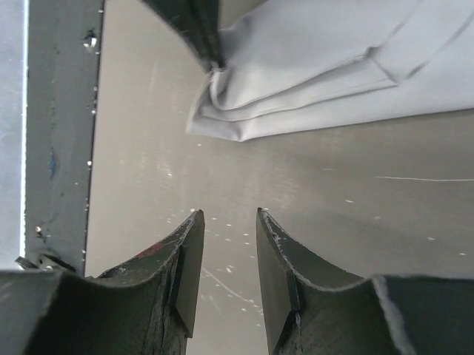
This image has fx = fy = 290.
| the cloth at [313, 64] side relative to gripper (left/right) | right |
| lens-to-cloth distance | 18.0 cm |
